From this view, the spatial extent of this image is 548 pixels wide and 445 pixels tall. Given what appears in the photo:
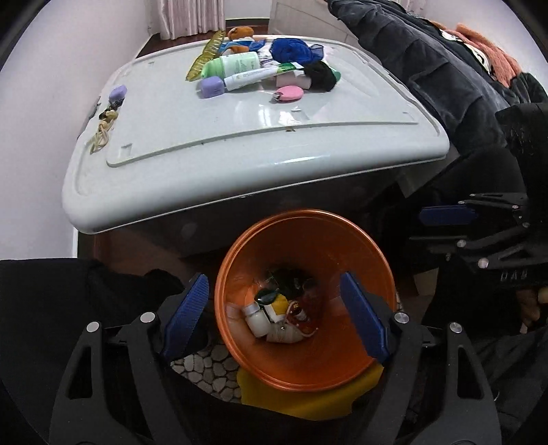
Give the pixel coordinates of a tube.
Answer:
(250,77)

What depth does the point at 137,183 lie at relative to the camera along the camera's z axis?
0.182m

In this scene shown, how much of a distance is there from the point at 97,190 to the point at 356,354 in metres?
0.405

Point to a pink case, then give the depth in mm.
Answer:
(289, 93), 254 mm

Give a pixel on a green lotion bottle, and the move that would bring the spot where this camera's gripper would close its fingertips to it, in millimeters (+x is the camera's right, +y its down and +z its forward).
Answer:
(236,65), offset (-58, -269, 115)

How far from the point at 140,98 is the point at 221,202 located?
0.814ft

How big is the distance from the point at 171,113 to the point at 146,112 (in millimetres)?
47

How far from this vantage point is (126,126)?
216 mm

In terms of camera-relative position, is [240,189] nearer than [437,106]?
Yes

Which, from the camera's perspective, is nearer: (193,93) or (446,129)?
(193,93)

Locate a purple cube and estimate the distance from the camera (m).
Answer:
[212,87], 0.242 m

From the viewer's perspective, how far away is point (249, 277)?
0.437m

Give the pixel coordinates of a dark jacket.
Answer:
(428, 51)

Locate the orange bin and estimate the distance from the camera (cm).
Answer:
[308,233], 33.2 cm

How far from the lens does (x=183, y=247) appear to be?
1.497 ft

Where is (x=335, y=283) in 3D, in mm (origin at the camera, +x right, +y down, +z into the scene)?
(121, 124, 407)

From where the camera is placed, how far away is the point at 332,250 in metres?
0.354

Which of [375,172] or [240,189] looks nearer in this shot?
[240,189]

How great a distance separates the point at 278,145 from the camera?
0.223 meters

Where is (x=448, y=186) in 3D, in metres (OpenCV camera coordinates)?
(0.227, -0.048, 0.205)

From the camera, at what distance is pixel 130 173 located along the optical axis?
18.8 cm

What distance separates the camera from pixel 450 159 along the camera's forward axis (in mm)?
311

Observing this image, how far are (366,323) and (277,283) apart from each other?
39.5 centimetres
